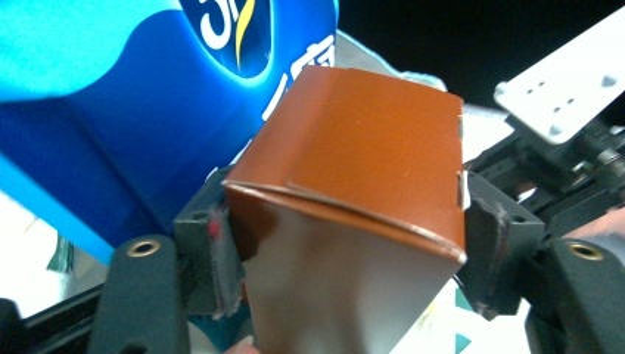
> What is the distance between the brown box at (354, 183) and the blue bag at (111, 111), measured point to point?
Roughly 5.7 cm.
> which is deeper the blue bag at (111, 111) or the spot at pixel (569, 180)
The spot at pixel (569, 180).
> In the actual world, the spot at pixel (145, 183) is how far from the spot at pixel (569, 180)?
Roughly 23.5 cm.
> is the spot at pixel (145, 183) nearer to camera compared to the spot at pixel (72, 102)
No.
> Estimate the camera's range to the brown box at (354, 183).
Roughly 7.2 cm.
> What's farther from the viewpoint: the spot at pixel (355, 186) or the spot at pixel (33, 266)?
The spot at pixel (33, 266).
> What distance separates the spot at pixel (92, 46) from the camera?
Roughly 6.4 cm.
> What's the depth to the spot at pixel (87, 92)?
Roughly 6.6 cm.
